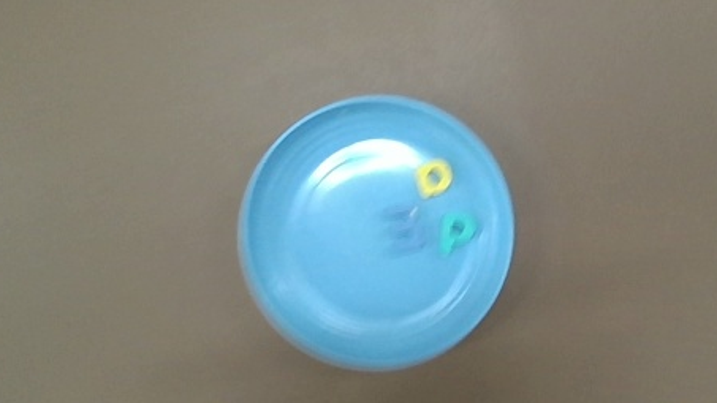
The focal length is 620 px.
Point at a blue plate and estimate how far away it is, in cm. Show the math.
Location: (379, 214)
Endpoints: (239, 233), (513, 233)
Size in pixels = 513 − 239 = 274 px
Physical size ≈ 19.8 cm
Depth = focal length × physical size ÷ size in pixels = 620 × 19.8 ÷ 274 = 44.8 cm
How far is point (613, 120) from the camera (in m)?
0.471
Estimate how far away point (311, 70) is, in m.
0.460
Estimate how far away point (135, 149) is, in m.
0.456
